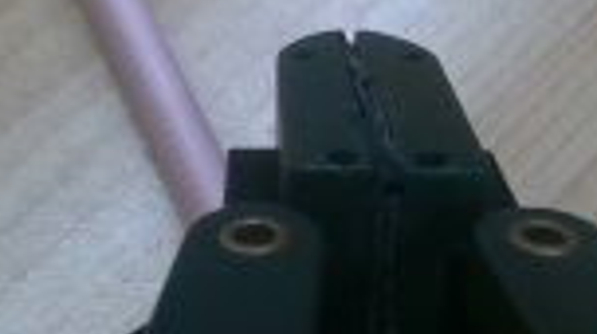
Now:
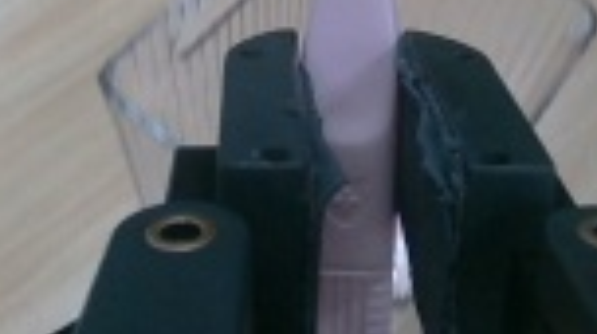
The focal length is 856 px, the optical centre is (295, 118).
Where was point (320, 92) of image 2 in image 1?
moved
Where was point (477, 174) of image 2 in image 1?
on the gripper
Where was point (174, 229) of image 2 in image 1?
on the gripper
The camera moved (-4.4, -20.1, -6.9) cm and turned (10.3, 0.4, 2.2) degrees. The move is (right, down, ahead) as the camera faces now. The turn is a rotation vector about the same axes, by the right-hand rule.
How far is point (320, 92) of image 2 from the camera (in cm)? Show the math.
Same point in image 1: it moved, so can't triangulate
Depth ≈ 9.8 cm
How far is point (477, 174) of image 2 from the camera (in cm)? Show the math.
Same point in image 1: it moves with the camera, so can't triangulate
Depth ≈ 7.8 cm
